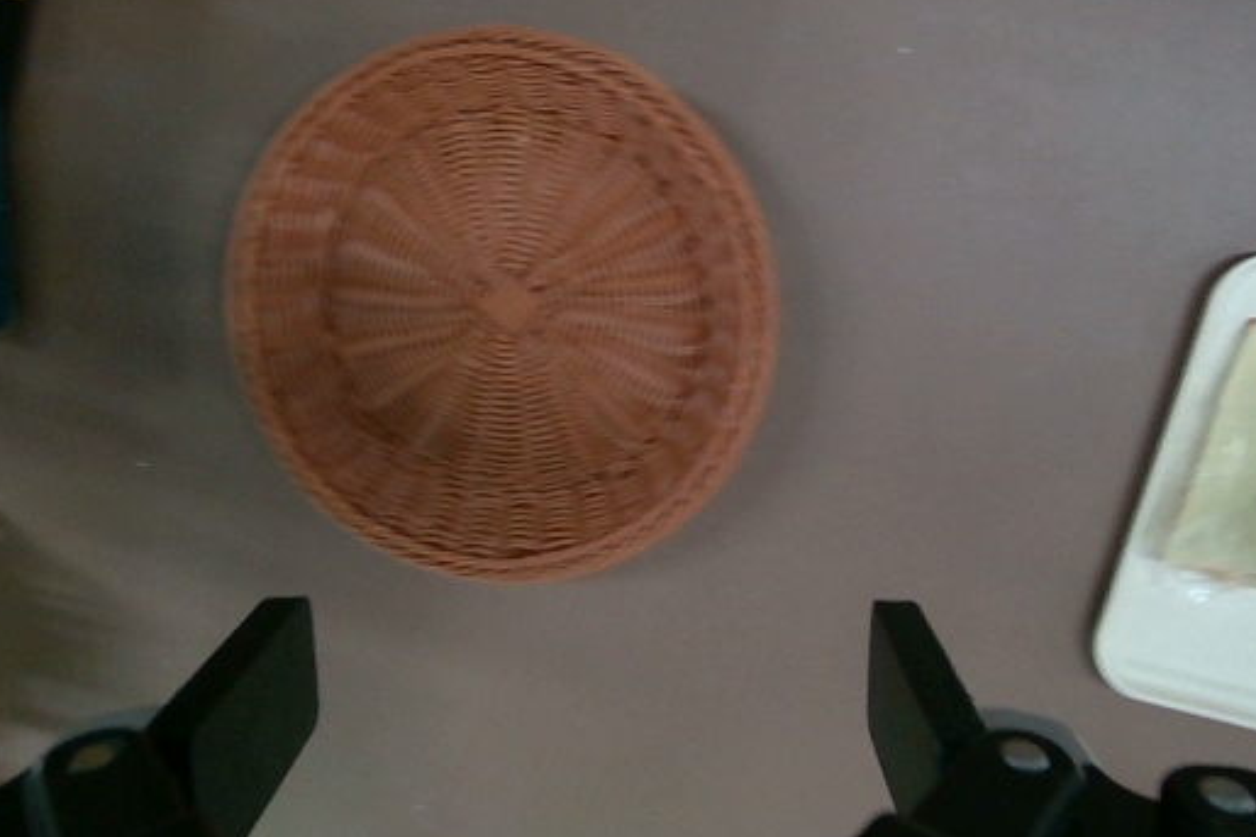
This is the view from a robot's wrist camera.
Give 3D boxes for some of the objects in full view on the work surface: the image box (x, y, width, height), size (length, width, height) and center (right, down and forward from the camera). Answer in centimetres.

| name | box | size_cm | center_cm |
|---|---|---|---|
| brown wicker basket | [229, 29, 549, 552] | [28.2, 28.1, 5.5] | [-6.7, -6.0, 51.9] |

